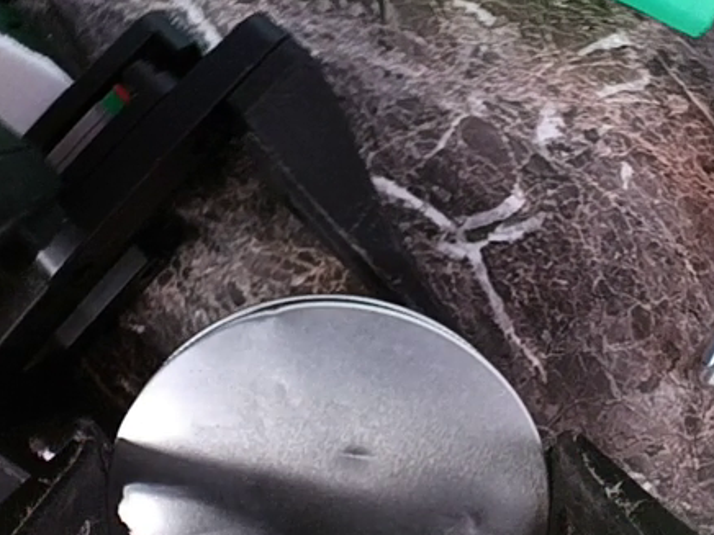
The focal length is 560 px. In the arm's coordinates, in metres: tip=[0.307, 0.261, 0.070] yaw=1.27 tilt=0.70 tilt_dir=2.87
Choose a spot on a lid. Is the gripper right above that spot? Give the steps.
Lid: at (323, 436)
Spot straight below the gripper: (325, 472)
Offset right in the picture ≈ 0.000 m
Offset up in the picture ≈ 0.008 m
Picture right, in the arm's axes = (cos(yaw), sin(yaw)) = (cos(1.27), sin(1.27)) = (0.296, 0.955)
Picture up, in the arm's axes = (-sin(yaw), cos(yaw)) = (-0.955, 0.296)
Move = offset right · picture right + offset up · picture up = 0.000 · (0.296, 0.955) + 0.008 · (-0.955, 0.296) = (-0.008, 0.002) m
New position = tip + move = (0.307, 0.261) + (-0.008, 0.002) = (0.299, 0.263) m
Distance to move = √((-0.008)² + 0.002²) = 0.008 m
Lined up (within 0.02 m)? 0.008 < 0.02, so yes
